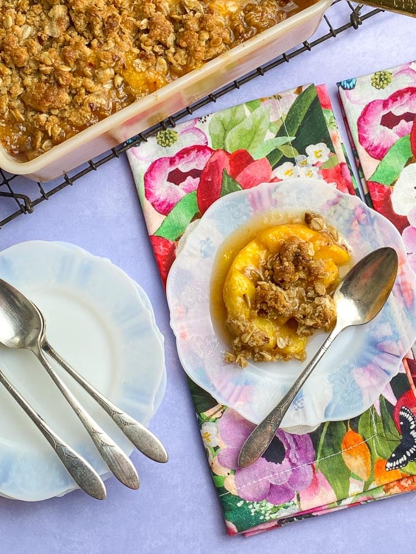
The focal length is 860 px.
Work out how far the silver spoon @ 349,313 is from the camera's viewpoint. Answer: That's 498 mm.
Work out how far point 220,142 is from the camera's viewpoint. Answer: That's 521 mm.
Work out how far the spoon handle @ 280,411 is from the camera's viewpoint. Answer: That's 489 mm.
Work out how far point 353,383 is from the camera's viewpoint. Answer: That's 501 mm.
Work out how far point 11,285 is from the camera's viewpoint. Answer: That's 493 mm.
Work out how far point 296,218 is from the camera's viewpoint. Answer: That's 511 mm.
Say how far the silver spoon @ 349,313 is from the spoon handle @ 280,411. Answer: Straight line: 70 mm.
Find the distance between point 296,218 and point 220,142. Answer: I'd say 65 mm.
